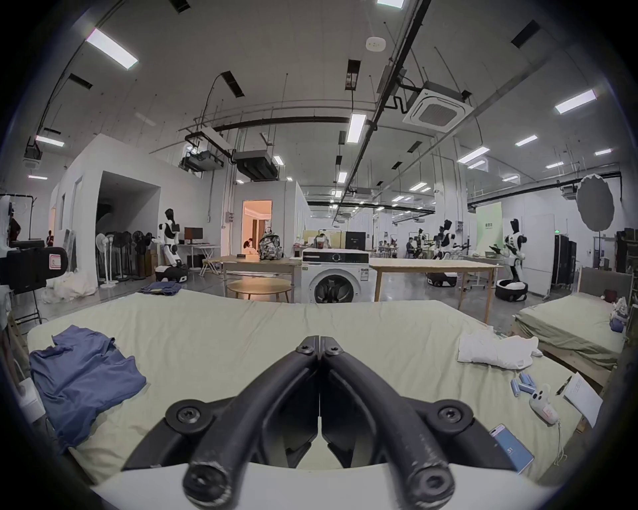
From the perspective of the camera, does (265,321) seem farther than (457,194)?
No

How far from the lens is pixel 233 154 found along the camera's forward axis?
17.231 ft

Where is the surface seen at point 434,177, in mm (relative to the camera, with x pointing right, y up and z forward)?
(4707, 3168, 6386)

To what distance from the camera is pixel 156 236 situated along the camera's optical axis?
3.76m

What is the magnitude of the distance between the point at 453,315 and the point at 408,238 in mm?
7601

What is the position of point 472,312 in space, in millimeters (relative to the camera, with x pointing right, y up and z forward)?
(2326, -863, 2155)

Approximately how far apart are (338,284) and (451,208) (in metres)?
6.28

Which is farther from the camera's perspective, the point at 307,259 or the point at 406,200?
the point at 406,200

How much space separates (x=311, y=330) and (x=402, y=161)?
391.26 inches

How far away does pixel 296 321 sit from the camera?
2.663 feet

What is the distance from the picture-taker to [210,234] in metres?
5.77

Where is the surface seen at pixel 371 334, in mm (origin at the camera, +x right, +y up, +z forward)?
(208, -314, 688)

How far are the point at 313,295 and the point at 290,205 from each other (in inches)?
213.45

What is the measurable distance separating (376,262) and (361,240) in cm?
654.0

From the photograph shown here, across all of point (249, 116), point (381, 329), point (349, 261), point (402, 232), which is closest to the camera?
point (381, 329)

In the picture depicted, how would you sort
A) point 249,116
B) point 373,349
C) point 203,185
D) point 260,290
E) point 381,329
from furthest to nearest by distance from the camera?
point 203,185
point 249,116
point 260,290
point 381,329
point 373,349

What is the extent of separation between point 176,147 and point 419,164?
968.0cm

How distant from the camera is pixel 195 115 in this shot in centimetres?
441.6

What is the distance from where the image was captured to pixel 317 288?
5.467 feet

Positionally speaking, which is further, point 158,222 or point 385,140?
point 385,140

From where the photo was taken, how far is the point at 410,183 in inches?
309.34

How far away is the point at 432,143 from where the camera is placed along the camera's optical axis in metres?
5.84

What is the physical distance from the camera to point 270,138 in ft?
22.48
